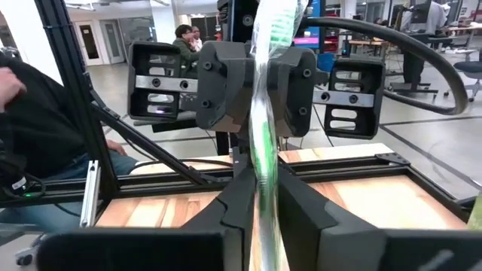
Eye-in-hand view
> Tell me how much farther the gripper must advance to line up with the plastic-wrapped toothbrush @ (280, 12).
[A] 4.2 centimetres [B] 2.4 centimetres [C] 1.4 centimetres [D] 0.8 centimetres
B
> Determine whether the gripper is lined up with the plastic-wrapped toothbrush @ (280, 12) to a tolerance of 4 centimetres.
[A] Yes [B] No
B
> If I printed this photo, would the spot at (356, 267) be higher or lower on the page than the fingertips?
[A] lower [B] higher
A
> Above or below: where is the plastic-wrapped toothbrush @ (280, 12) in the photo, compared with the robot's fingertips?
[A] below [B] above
B
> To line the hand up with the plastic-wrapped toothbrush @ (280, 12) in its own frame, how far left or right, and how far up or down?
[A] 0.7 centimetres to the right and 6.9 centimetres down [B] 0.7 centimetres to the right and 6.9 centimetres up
B
